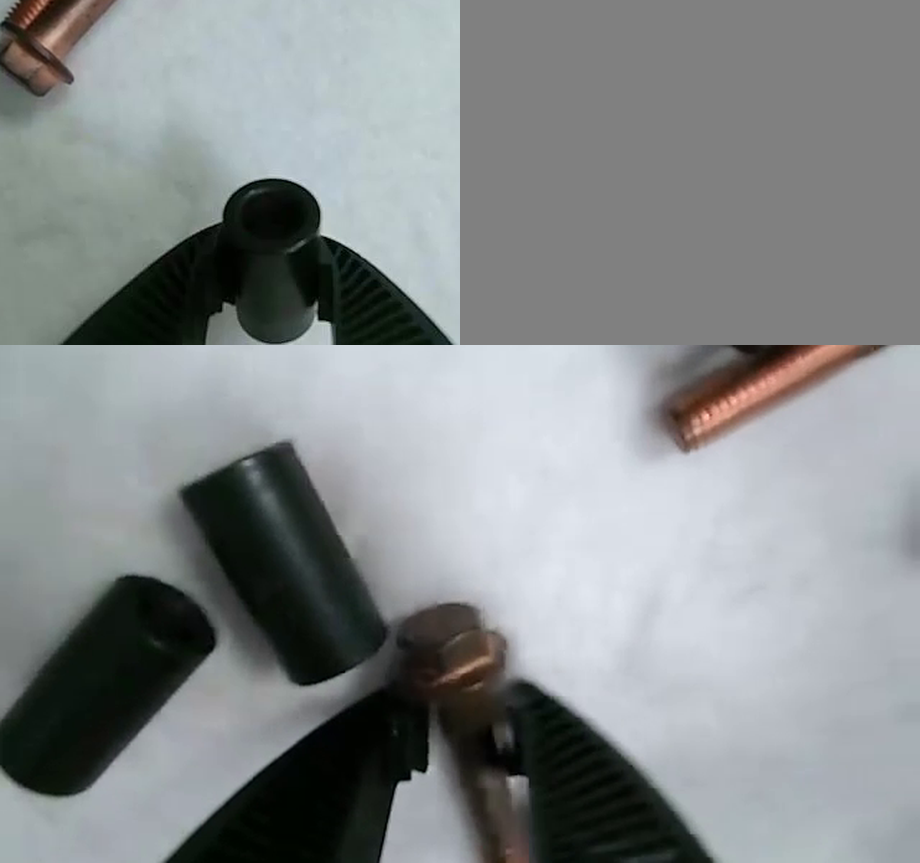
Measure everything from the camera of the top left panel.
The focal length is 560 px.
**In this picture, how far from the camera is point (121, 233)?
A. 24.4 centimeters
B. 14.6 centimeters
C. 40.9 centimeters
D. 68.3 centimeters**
B. 14.6 centimeters

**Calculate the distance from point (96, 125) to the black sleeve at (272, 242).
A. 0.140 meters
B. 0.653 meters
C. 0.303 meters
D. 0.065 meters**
D. 0.065 meters

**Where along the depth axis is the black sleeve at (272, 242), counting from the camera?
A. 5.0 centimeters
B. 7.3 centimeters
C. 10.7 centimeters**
C. 10.7 centimeters

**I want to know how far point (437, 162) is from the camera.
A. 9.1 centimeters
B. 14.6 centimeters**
B. 14.6 centimeters

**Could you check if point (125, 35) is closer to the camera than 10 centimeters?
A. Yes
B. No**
B. No

